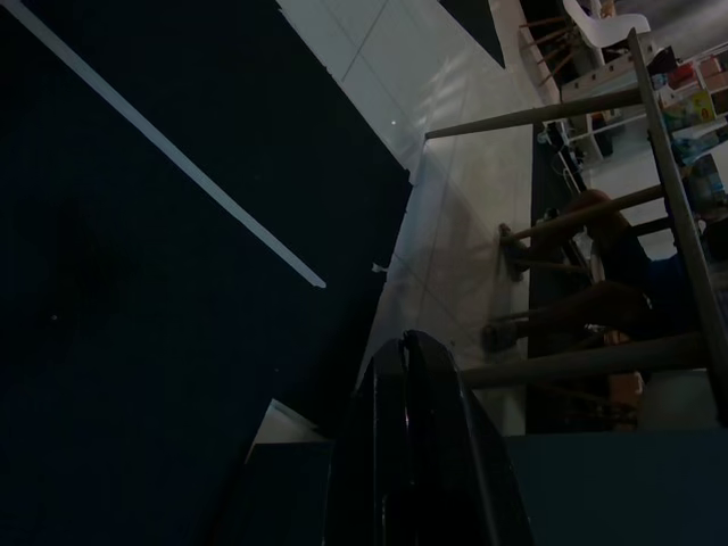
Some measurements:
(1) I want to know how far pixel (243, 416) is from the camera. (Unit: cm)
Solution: 79.9 centimetres.
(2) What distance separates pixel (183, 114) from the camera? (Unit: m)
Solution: 0.850 metres.
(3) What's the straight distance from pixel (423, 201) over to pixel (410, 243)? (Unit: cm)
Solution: 20.4 centimetres.
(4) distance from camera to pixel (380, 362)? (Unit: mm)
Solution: 95 millimetres.
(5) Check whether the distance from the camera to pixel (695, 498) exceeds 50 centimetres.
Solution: Nope.
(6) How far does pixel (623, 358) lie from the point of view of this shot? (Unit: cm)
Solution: 77.7 centimetres.
